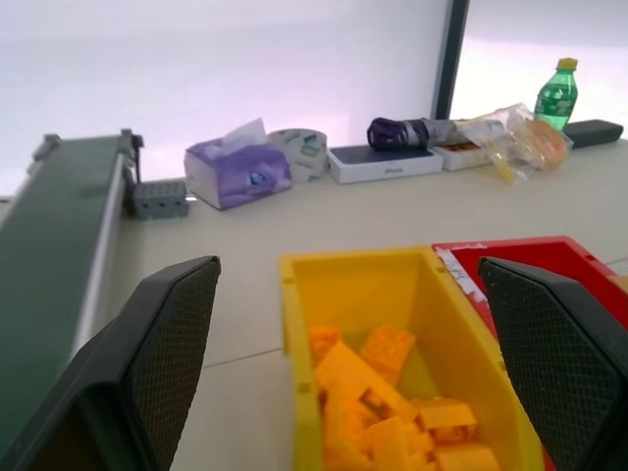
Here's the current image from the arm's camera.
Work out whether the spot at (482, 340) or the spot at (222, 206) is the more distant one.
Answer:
the spot at (222, 206)
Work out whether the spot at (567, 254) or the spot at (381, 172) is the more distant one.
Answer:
the spot at (381, 172)
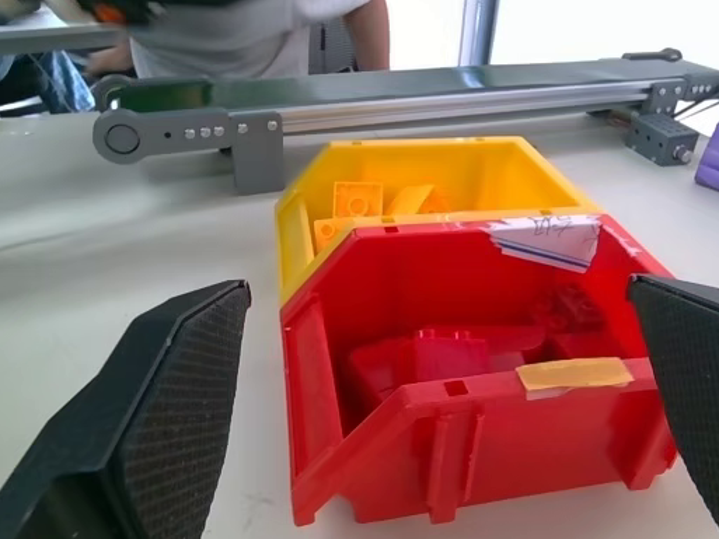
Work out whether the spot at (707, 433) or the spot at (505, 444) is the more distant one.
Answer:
the spot at (505, 444)
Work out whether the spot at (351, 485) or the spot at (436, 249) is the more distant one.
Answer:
the spot at (436, 249)
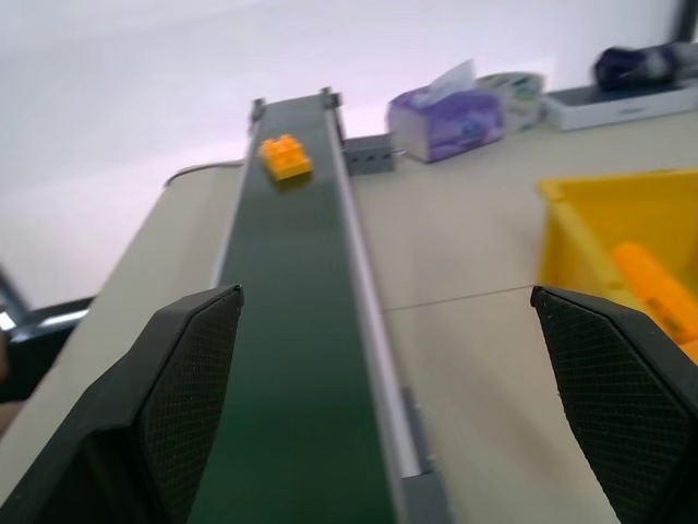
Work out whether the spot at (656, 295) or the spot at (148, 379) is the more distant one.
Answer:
the spot at (656, 295)
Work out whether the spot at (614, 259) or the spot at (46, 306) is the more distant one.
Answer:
the spot at (46, 306)
